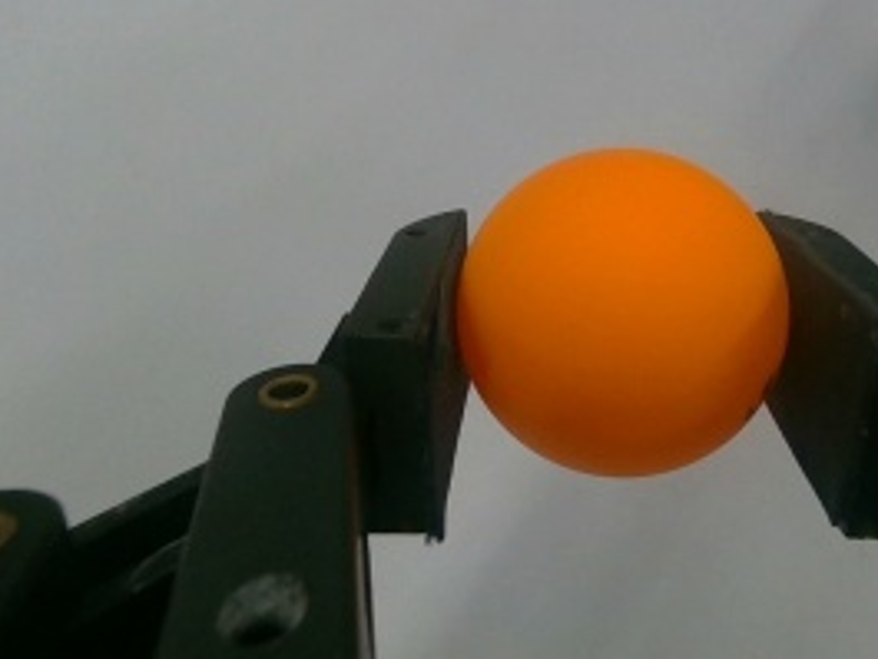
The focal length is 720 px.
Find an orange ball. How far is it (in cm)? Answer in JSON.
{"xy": [621, 279], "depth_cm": 8.3}
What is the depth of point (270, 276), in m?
0.227
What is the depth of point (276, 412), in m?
0.069
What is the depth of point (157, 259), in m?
0.223
